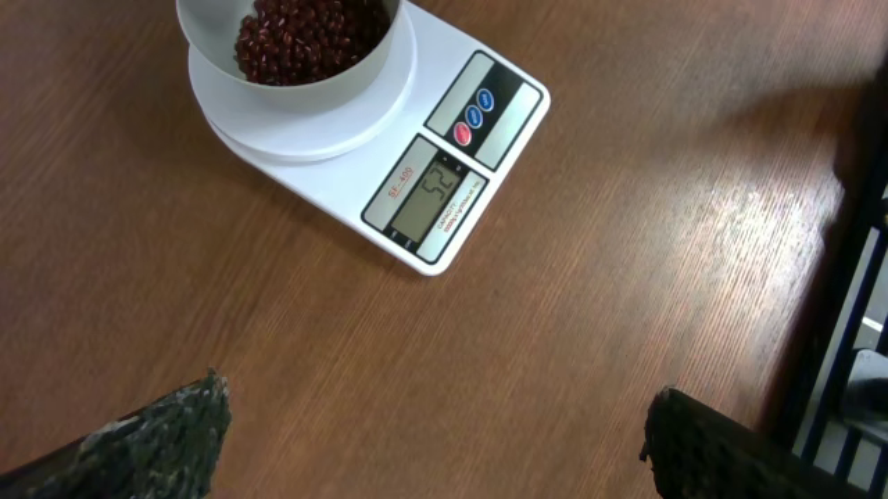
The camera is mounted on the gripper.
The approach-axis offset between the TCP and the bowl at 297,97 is 18.5 centimetres.
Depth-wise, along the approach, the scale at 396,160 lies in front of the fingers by 21.1 centimetres.
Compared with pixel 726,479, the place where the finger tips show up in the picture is higher.
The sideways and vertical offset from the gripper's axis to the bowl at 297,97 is 8.0 centimetres left and 3.9 centimetres up.
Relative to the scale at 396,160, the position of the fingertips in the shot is lower.
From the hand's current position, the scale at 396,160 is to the left.
